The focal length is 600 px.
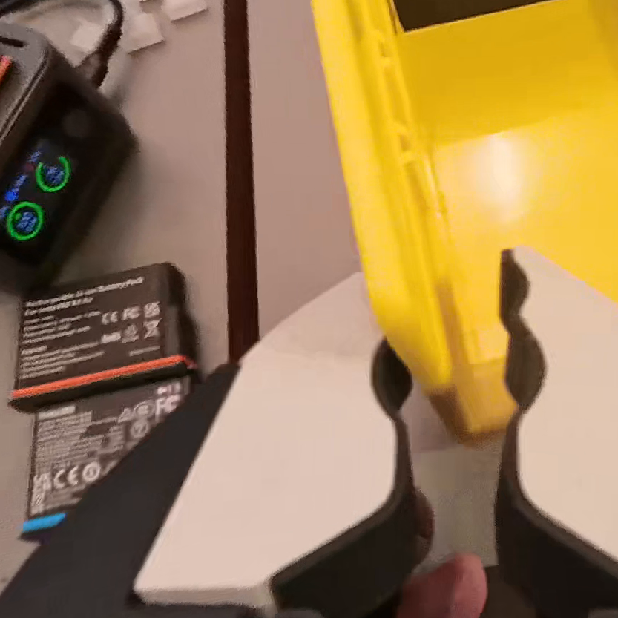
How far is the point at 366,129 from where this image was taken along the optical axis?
0.310 feet

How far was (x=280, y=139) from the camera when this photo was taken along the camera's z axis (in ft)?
0.721

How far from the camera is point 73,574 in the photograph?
7.3cm

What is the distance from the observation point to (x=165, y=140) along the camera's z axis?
0.249 meters

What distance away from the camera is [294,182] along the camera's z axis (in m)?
0.213

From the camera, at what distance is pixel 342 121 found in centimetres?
9.6

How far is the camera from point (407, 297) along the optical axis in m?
0.088
